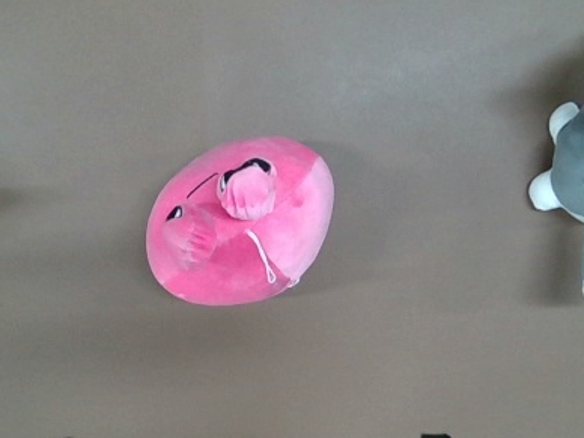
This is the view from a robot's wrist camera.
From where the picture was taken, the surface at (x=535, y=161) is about 0.616m away.
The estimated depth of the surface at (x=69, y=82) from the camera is 0.617m.
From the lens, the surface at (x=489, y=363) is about 0.647m away.
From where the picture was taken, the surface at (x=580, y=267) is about 0.630m away.
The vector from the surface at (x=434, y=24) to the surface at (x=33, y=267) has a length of 0.503m.
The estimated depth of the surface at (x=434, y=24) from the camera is 0.601m.
